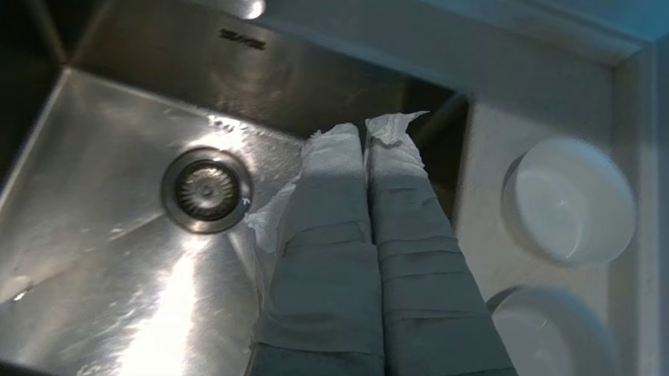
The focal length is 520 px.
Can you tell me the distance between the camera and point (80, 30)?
1.997ft

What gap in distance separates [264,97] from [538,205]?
34.4cm

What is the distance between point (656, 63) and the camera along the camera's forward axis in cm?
57.0

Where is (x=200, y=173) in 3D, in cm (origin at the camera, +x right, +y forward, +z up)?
(-17.6, 67.0, 2.0)

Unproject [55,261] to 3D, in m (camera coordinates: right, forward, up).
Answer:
(-0.336, 0.606, -0.088)

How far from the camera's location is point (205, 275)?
633 millimetres

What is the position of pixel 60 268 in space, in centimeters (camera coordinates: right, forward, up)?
(-32.8, 60.6, -9.7)

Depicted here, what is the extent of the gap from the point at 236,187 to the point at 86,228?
0.19 meters

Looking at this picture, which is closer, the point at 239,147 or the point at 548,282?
the point at 548,282

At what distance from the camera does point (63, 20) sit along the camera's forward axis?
1.966 ft

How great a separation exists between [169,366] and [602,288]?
464mm

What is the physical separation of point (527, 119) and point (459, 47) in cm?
10.4

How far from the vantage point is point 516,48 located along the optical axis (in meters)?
0.57

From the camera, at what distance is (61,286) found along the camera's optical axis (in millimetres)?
599

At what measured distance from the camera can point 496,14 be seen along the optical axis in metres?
0.57

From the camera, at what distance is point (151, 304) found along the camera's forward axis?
0.61m

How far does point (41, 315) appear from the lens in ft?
1.92

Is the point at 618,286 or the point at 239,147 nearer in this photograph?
the point at 618,286

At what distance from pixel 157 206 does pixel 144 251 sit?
0.06 meters

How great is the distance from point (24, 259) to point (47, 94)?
0.705 feet
